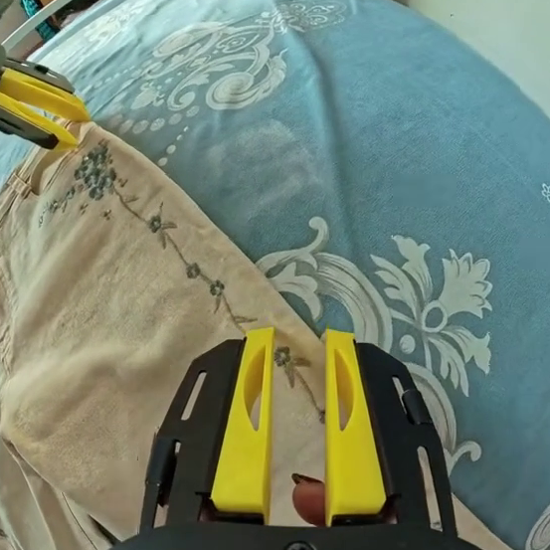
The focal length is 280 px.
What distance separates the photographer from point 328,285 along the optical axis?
190 mm

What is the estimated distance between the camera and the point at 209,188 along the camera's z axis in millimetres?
222

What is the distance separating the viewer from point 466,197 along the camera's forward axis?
7.68 inches

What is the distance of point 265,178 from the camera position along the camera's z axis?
21.8 cm

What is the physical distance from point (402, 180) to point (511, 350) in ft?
0.521

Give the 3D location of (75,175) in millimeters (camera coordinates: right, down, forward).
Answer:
(-209, -115, 251)

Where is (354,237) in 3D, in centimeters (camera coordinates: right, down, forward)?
(5.6, -2.8, 19.6)

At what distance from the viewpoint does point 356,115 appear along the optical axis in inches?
8.85

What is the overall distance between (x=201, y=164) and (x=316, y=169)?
0.313ft

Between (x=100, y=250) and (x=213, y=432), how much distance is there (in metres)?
0.215

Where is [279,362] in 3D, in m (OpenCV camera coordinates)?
(0.003, 0.057, 0.176)

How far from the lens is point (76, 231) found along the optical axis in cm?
23.1

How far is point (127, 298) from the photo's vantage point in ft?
0.675

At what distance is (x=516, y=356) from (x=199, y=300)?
24.9 centimetres

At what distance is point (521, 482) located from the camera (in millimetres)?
128

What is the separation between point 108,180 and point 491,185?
0.344m

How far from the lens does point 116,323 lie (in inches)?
7.92
